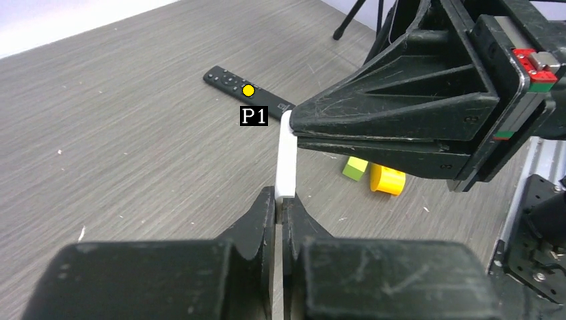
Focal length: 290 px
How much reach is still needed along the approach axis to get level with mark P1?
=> 296 millimetres
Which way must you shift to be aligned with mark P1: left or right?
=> left
